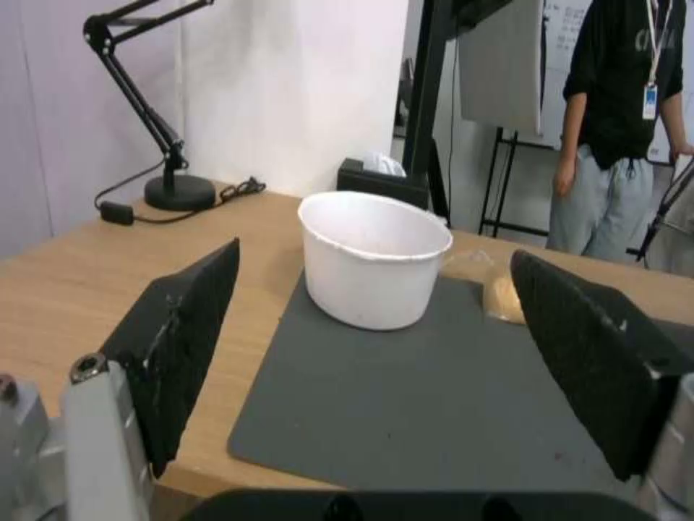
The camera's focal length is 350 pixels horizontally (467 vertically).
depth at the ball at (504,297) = 0.535 m
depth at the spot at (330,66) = 0.823 m
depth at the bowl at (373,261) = 0.422 m
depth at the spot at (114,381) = 0.074 m
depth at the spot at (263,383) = 0.378 m
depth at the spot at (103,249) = 0.562 m
